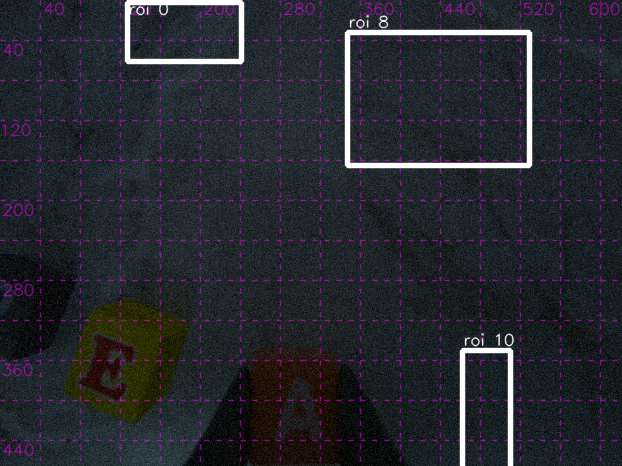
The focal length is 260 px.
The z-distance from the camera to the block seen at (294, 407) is 3.4 inches.
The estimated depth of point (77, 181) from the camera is 4.3 inches.
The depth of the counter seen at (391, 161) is 4.3 inches.
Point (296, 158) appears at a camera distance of 4.3 inches.
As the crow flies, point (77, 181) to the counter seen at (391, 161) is 5.4 inches.
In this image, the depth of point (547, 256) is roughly 4.2 inches.
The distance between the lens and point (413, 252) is 4.2 inches.
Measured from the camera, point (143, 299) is 4.1 inches away.
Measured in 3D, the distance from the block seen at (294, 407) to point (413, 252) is 2.7 inches.
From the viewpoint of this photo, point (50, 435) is 3.9 inches away.
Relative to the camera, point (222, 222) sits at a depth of 4.2 inches.
